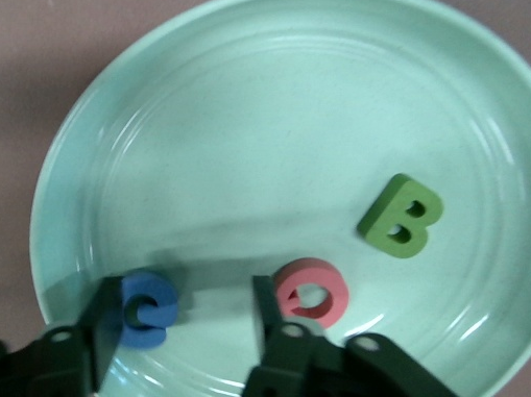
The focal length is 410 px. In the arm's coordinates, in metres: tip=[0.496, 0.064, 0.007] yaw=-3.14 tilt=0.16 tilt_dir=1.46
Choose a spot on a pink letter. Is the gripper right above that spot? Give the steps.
Pink letter: pixel (314, 291)
Going straight down, the gripper lands at: (188, 280)
Gap right in the picture ≈ 0.054 m
Gap up in the picture ≈ -0.006 m
Picture right, in the arm's axes = (cos(yaw), sin(yaw)) = (cos(-3.14), sin(-3.14)) = (-1.000, -0.002)
Picture up, in the arm's axes = (-sin(yaw), cos(yaw)) = (0.002, -1.000)
Move = gap right × picture right + gap up × picture up = 0.054 × (-1.000, -0.002) + (-0.006) × (0.002, -1.000) = (-0.054, 0.006) m
New position = tip + move = (0.496, 0.064) + (-0.054, 0.006) = (0.442, 0.070) m
Length of the move = √((-0.054)² + 0.006²) = 0.054 m
Lined up (within 0.02 m)? 0.054 ≥ 0.02, so no
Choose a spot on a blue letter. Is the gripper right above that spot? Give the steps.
Blue letter: pixel (146, 308)
Going straight down, the gripper lands at: (188, 280)
Gap right in the picture ≈ -0.017 m
Gap up in the picture ≈ -0.008 m
Picture right, in the arm's axes = (cos(yaw), sin(yaw)) = (cos(-3.14), sin(-3.14)) = (-1.000, -0.002)
Picture up, in the arm's axes = (-sin(yaw), cos(yaw)) = (0.002, -1.000)
Move = gap right × picture right + gap up × picture up = -0.017 × (-1.000, -0.002) + (-0.008) × (0.002, -1.000) = (0.017, 0.008) m
New position = tip + move = (0.496, 0.064) + (0.017, 0.008) = (0.513, 0.072) m
Length of the move = √(0.017² + 0.008²) = 0.019 m
Lined up (within 0.02 m)? 0.019 < 0.02, so yes
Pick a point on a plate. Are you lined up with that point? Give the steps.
Plate: pixel (294, 137)
Going straight down, the gripper lands at: (188, 280)
Gap right in the picture ≈ 0.043 m
Gap up in the picture ≈ 0.063 m
Picture right, in the arm's axes = (cos(yaw), sin(yaw)) = (cos(-3.14), sin(-3.14)) = (-1.000, -0.002)
Picture up, in the arm's axes = (-sin(yaw), cos(yaw)) = (0.002, -1.000)
Move = gap right × picture right + gap up × picture up = 0.043 × (-1.000, -0.002) + 0.063 × (0.002, -1.000) = (-0.043, -0.063) m
New position = tip + move = (0.496, 0.064) + (-0.043, -0.063) = (0.453, 0.001) m
Length of the move = √((-0.043)² + (-0.063)²) = 0.076 m
Lined up (within 0.02 m)? 0.076 ≥ 0.02, so no
